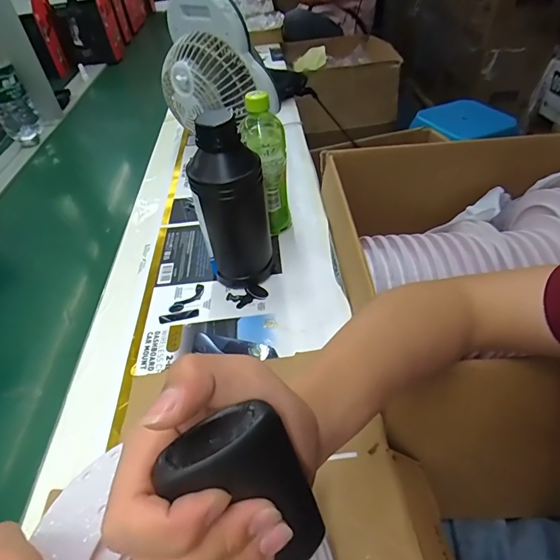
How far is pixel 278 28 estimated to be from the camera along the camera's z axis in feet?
4.606

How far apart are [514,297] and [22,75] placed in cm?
117.8

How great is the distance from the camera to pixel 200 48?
69.9 centimetres

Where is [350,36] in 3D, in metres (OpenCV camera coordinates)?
(0.336, -1.161, 1.882)

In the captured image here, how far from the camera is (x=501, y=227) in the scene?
74.0 cm

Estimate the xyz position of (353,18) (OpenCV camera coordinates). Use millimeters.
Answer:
(348, -1232, 1859)

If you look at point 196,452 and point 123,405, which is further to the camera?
point 123,405

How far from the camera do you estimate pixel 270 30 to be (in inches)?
54.75

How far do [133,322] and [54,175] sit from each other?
0.783 metres

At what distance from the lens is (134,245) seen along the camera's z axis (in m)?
0.642

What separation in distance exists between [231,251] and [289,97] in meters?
0.710

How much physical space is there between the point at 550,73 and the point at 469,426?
2.029 m

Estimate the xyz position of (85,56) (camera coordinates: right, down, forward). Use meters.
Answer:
(-0.707, -0.813, 1.433)

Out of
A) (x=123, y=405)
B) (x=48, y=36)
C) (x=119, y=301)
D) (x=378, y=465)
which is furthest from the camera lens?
(x=48, y=36)

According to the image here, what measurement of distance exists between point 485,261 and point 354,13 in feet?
5.799

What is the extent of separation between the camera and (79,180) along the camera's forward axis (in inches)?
45.44

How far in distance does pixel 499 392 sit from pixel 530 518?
162 millimetres

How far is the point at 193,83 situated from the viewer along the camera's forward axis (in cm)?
71.7

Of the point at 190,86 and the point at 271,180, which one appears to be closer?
the point at 271,180

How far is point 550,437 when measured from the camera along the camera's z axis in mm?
378

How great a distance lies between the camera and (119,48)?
1.470 metres

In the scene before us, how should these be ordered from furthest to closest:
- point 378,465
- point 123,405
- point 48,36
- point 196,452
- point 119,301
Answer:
point 48,36, point 119,301, point 123,405, point 378,465, point 196,452
